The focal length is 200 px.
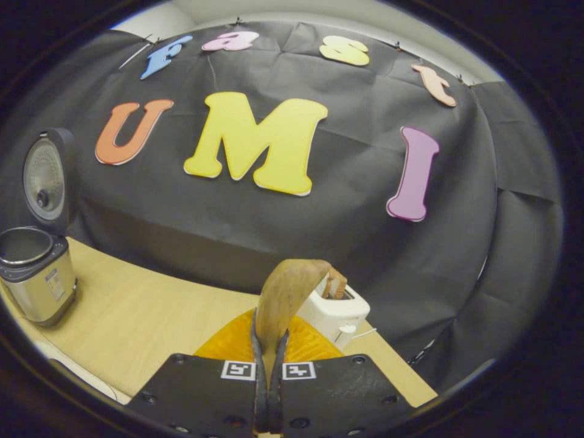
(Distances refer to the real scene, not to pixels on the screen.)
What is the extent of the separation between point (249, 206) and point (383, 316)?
0.591 meters

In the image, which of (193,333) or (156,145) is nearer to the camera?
(193,333)

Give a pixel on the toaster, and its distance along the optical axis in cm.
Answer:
(339, 317), 29.3 cm

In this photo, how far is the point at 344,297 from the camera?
371 millimetres

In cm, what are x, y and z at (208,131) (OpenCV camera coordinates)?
(-22.8, -29.5, 49.6)

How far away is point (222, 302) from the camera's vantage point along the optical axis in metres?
0.468

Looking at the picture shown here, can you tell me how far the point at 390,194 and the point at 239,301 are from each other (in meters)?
0.532

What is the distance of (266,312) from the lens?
0.097m

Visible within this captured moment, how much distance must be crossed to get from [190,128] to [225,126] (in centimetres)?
11.6

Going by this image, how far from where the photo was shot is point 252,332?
97 mm

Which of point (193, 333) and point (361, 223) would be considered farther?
point (361, 223)

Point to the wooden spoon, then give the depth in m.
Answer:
(286,297), 0.099 m

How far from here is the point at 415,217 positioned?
20.11 inches

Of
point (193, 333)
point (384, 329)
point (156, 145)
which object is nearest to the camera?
point (193, 333)

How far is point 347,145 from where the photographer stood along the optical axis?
0.503m

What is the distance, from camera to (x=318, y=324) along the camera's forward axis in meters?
0.295

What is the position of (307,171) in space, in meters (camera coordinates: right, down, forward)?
(0.042, -0.139, 0.507)

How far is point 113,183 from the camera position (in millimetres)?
465

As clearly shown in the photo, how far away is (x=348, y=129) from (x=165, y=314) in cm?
71.0
